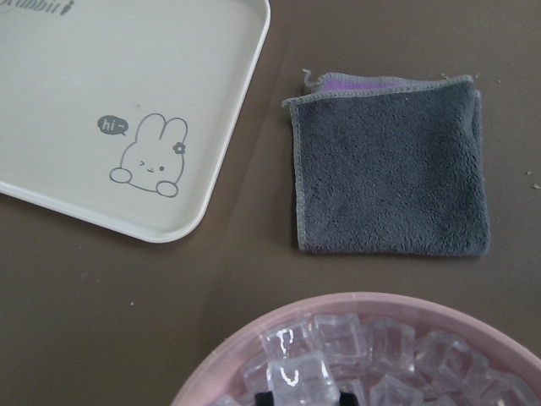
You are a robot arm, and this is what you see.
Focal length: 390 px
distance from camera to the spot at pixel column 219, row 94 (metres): 0.313
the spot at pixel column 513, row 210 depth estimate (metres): 0.258
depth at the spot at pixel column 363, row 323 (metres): 0.195
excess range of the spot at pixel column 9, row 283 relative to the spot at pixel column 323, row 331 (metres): 0.112
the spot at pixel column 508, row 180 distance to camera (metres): 0.263
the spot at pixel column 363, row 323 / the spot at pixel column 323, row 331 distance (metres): 0.021
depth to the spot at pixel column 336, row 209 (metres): 0.268
